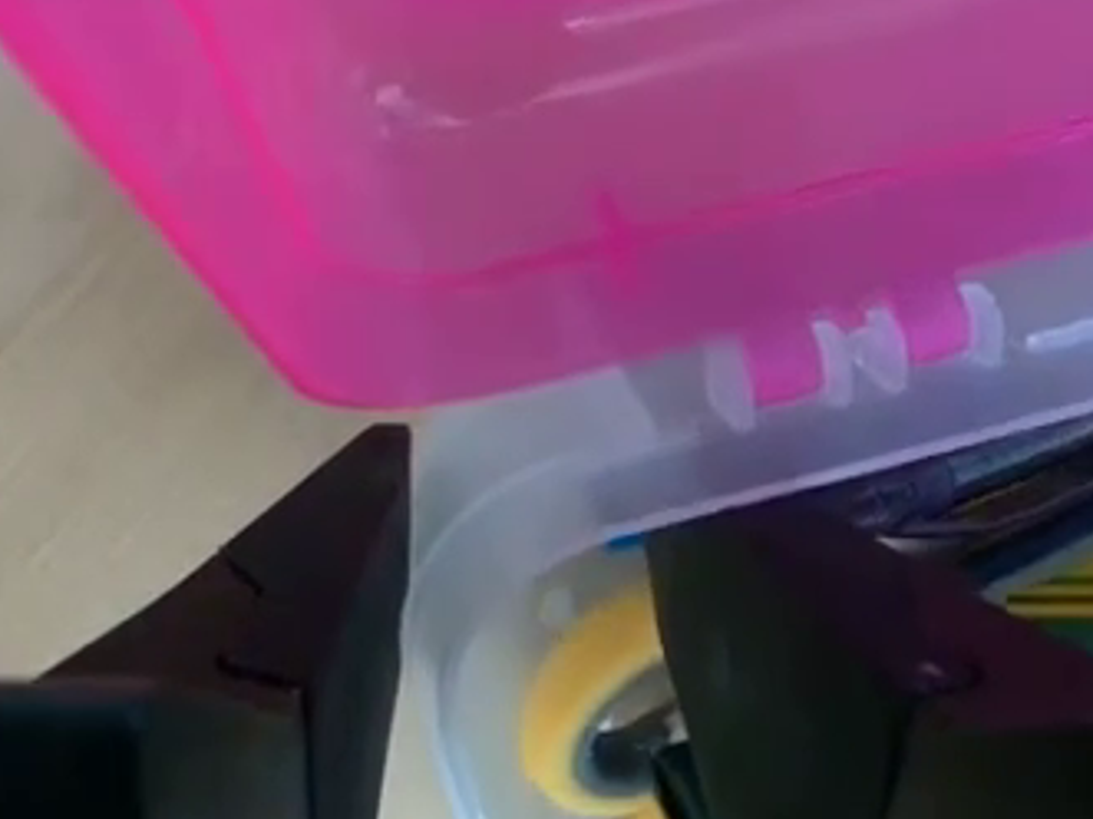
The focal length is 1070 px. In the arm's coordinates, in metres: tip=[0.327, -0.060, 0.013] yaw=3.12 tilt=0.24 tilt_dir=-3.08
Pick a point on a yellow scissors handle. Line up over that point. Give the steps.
Yellow scissors handle: pixel (553, 691)
Where the gripper would land: (534, 486)
Gap right in the picture ≈ 0.001 m
Gap up in the picture ≈ -0.023 m
Picture right, in the arm's axes = (cos(yaw), sin(yaw)) = (cos(3.12), sin(3.12)) = (-1.000, 0.022)
Picture up, in the arm's axes = (-sin(yaw), cos(yaw)) = (-0.022, -1.000)
Move = gap right × picture right + gap up × picture up = 0.001 × (-1.000, 0.022) + (-0.023) × (-0.022, -1.000) = (0.000, 0.023) m
Target = tip + move = (0.327, -0.060) + (0.000, 0.023) = (0.327, -0.037) m
Length of the move = √(0.000² + 0.023²) = 0.023 m
Lined up already (within 0.02 m)? 0.023 ≥ 0.02, so no
